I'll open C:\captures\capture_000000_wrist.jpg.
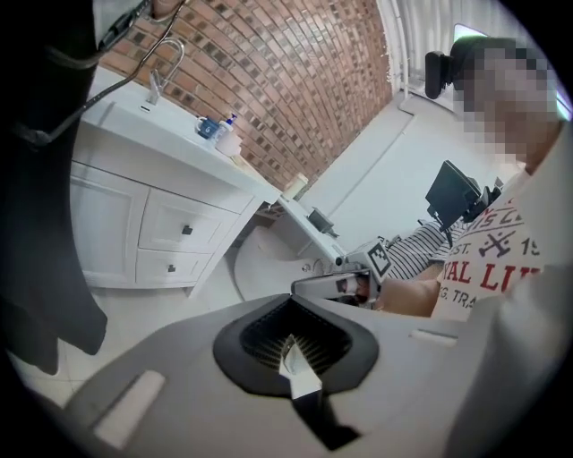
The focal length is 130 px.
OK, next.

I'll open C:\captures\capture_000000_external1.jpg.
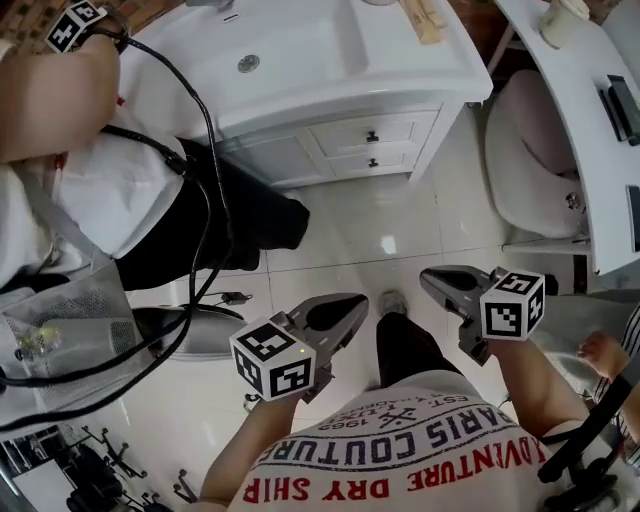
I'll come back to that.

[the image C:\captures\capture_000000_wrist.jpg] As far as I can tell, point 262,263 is 88.2 cm from the camera.
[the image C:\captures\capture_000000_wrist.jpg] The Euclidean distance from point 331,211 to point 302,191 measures 39.9 cm.
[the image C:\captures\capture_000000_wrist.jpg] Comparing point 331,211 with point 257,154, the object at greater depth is point 331,211.
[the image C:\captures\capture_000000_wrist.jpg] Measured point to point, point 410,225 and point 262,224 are 135.7 cm apart.
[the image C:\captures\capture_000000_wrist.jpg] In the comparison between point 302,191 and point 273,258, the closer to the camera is point 273,258.
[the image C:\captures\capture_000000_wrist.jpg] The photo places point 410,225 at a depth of 92.5 cm.
